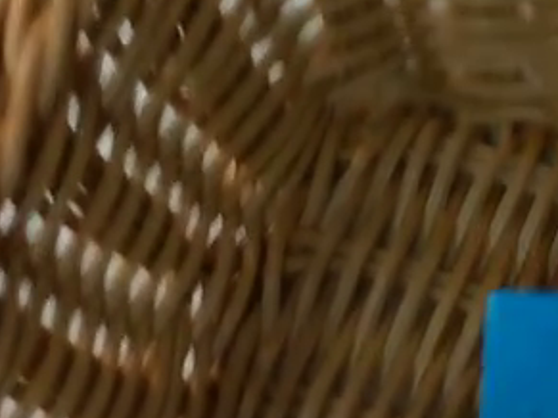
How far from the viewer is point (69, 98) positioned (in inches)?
6.44

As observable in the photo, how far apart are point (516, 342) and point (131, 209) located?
0.218ft

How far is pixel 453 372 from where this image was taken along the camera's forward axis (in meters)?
0.189

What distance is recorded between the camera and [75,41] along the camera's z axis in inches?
6.38

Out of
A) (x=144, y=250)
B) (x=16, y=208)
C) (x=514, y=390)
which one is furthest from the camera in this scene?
(x=144, y=250)

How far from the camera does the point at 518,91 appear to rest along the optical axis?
19.3cm

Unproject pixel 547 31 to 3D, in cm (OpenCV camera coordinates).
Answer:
(4.2, -2.8, 18.2)

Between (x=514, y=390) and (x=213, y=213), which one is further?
(x=213, y=213)

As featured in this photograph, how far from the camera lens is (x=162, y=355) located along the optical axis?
189 millimetres

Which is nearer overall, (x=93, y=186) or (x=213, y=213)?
(x=93, y=186)

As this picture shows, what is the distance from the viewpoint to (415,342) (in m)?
0.193

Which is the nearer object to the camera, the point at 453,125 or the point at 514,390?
the point at 514,390

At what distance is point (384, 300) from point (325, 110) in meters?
0.034

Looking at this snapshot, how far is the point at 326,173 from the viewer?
0.203m

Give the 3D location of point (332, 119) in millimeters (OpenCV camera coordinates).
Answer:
(9, -15, 203)

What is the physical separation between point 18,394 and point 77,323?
0.045 ft

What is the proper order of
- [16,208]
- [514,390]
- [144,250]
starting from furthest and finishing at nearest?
[144,250]
[16,208]
[514,390]

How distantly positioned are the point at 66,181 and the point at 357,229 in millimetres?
55

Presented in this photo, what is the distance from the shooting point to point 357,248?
0.652 ft

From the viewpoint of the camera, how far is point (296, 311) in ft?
0.650

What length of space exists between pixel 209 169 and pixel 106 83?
0.027m

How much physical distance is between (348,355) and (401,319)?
0.036 feet

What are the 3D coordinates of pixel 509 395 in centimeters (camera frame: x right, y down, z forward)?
(2.7, 2.2, 13.4)
